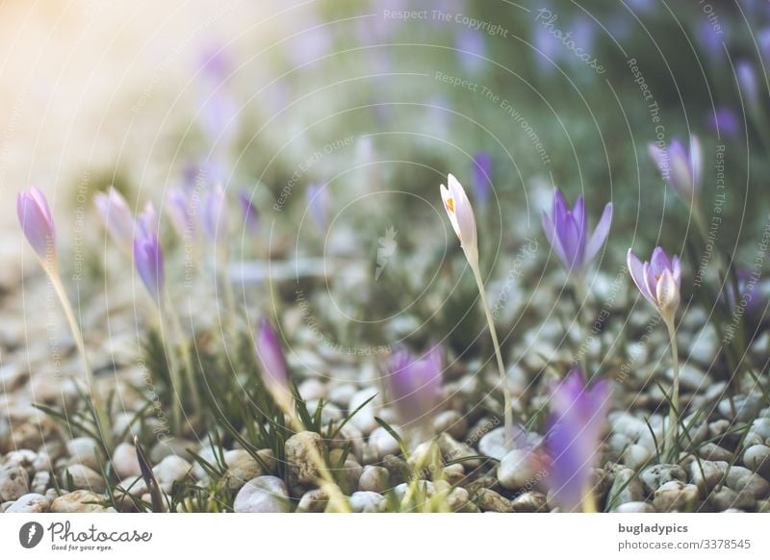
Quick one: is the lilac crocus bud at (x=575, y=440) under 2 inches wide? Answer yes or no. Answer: yes
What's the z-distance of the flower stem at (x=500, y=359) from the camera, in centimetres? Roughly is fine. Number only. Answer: 44
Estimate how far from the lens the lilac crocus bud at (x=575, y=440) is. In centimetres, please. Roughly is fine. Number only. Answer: 45
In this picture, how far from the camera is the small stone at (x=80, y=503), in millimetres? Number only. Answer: 468
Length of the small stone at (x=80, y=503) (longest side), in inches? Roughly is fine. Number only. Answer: 1
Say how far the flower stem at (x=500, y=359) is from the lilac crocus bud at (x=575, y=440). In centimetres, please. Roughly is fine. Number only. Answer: 4
